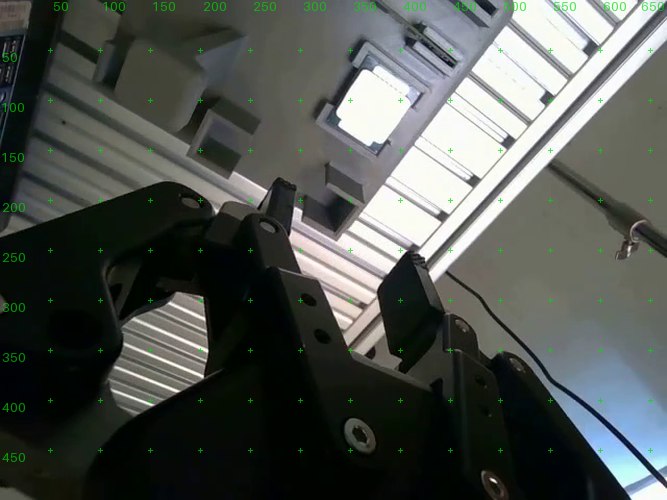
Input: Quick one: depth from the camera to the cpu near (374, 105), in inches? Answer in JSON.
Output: {"estimate_in": 11.4}
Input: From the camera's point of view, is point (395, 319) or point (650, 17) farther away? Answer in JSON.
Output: {"estimate": "point (650, 17)"}
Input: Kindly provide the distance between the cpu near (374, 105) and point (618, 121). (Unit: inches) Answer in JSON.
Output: {"estimate_in": 45.9}
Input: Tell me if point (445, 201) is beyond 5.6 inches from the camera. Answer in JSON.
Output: {"estimate": true}
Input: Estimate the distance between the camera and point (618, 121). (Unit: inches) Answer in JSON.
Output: {"estimate_in": 44.5}
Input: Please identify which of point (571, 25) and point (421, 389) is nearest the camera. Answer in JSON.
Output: {"estimate": "point (421, 389)"}
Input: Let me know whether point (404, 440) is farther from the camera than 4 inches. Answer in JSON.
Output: {"estimate": false}
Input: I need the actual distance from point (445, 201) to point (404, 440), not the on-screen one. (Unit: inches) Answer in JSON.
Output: {"estimate_in": 11.9}
